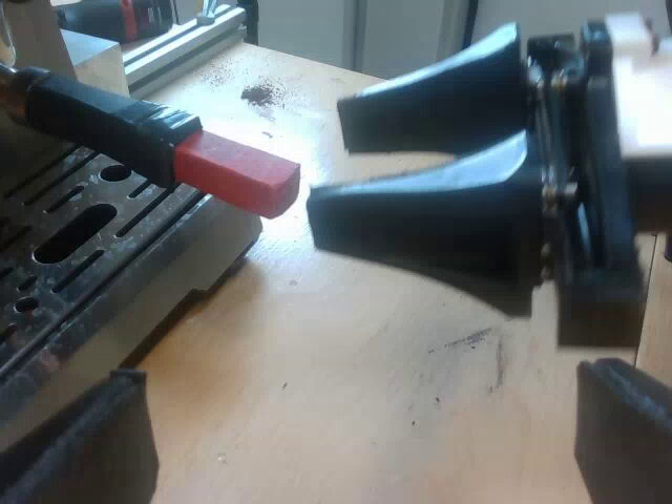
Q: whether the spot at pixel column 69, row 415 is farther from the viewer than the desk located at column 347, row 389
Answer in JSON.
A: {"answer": false}
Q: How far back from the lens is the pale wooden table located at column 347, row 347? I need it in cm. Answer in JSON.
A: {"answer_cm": 38.3}
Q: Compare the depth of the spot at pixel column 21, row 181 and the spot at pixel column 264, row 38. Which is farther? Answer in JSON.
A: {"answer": "spot at pixel column 264, row 38"}
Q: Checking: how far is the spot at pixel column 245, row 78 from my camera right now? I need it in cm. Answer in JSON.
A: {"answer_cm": 65.2}
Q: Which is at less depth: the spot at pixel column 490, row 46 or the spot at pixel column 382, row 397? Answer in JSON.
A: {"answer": "spot at pixel column 490, row 46"}
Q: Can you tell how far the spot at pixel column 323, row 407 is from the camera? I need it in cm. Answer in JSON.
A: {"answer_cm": 34.8}
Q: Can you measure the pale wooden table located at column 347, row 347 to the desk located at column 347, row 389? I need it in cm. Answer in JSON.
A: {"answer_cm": 3.1}
